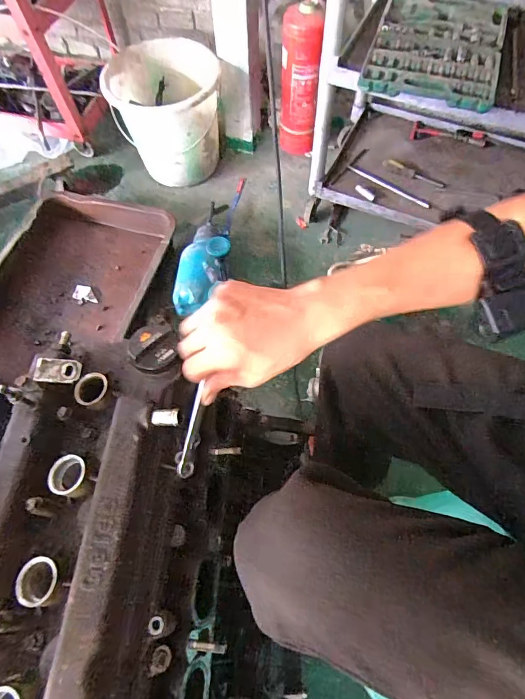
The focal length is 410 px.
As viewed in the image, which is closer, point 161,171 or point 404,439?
point 404,439

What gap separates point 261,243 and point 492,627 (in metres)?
1.172

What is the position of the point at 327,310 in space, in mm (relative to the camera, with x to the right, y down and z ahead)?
(50, -30, 319)

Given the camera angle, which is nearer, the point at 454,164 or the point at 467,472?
the point at 467,472

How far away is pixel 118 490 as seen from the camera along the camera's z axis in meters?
0.364

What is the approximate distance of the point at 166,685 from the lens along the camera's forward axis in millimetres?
351

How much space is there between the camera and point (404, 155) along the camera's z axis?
1278mm

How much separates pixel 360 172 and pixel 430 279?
1.068 meters

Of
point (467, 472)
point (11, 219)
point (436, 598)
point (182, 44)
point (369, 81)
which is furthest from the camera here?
point (11, 219)

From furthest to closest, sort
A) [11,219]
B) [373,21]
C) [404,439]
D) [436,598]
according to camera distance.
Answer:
[11,219] > [373,21] > [404,439] > [436,598]

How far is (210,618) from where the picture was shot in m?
0.402

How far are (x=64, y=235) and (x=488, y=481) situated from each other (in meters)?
1.242

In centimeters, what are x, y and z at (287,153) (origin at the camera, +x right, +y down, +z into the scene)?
(8.9, -69.4, 144.9)

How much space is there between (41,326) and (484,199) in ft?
4.384

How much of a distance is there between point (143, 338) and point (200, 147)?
42.64 inches

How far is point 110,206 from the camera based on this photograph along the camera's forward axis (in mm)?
1223

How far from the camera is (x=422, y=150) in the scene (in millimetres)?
1292

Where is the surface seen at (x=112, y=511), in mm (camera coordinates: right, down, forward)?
(-129, 140, 355)

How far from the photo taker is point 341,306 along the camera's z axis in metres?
0.319

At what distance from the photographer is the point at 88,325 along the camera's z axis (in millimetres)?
1150

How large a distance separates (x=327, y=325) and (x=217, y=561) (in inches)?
11.05

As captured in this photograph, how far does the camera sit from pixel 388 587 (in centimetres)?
26.8

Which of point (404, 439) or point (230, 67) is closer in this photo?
point (404, 439)
